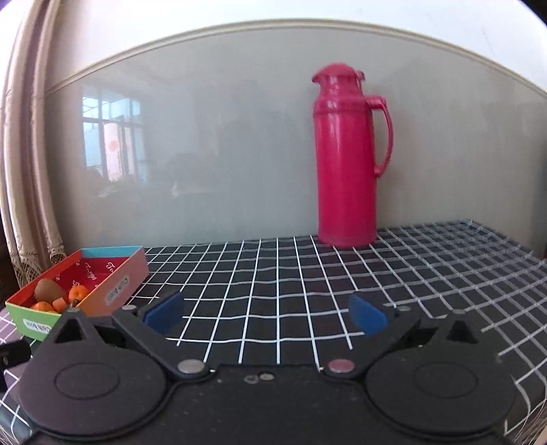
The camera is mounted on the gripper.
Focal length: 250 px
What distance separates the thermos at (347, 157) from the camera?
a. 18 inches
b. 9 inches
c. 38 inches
a. 18 inches
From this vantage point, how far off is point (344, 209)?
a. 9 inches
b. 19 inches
b. 19 inches
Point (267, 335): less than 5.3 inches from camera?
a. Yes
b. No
b. No
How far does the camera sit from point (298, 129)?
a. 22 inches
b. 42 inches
a. 22 inches
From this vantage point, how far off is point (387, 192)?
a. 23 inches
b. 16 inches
a. 23 inches
